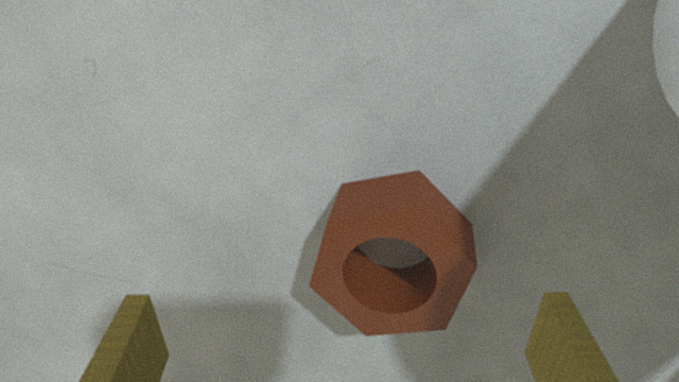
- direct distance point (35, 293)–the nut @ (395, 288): 138 mm
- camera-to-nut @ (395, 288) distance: 139 mm
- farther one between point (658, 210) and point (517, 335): point (517, 335)
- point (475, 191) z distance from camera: 131 mm
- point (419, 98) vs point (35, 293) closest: point (419, 98)
